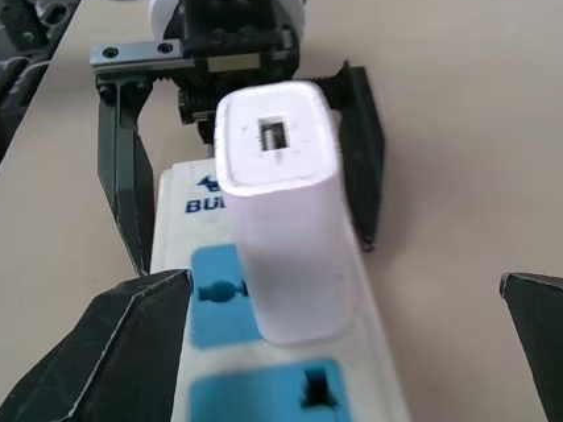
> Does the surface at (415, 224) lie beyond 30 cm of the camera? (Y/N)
N
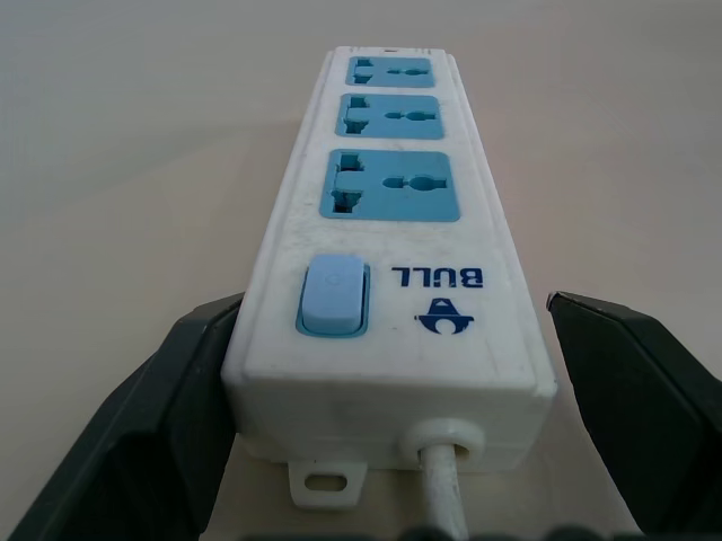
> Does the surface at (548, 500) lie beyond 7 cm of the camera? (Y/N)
Y
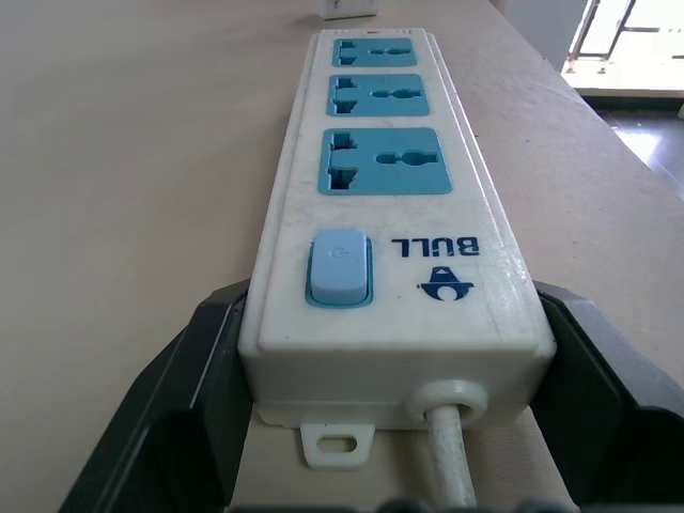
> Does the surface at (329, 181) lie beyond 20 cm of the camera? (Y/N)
N
